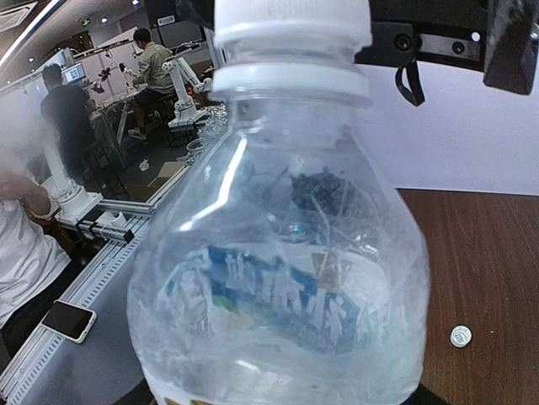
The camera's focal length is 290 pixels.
Sideways and up-down adjustment to point the claw at the white cap at (461, 335)?
A: left: 27.3 centimeters; down: 22.4 centimeters
B: right: 27.3 centimeters; down: 22.4 centimeters
C: right: 27.3 centimeters; up: 22.4 centimeters
D: left: 27.3 centimeters; up: 22.4 centimeters
B

Quick check: fingertips to the white cap at (461, 335), along the approach axis, how far?
A: 27.8 centimeters
B: 49.2 centimeters
C: 15.7 centimeters
D: 87.1 centimeters
C

